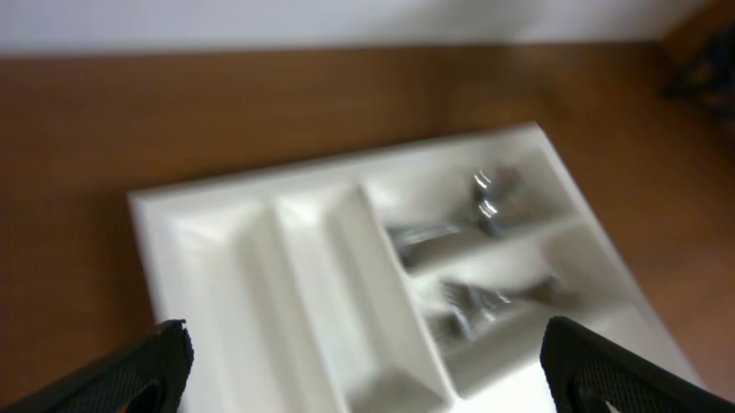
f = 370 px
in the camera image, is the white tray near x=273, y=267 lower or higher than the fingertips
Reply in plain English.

The white tray near x=273, y=267 is higher in the camera image.

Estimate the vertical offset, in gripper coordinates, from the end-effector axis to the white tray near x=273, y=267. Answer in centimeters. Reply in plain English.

For the arm to point straight at the white tray near x=273, y=267, its up/down shift in the gripper frame is 10.2cm down.

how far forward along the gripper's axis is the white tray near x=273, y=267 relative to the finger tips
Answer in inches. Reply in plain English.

In the pointing direction, the distance still to close between the jaws and the white tray near x=273, y=267 is 6.9in.

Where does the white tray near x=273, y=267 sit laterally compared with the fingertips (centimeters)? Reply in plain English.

Compared with the fingertips, the white tray near x=273, y=267 sits off to the side by 7.6cm left.

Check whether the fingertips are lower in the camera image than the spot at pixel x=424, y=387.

No.

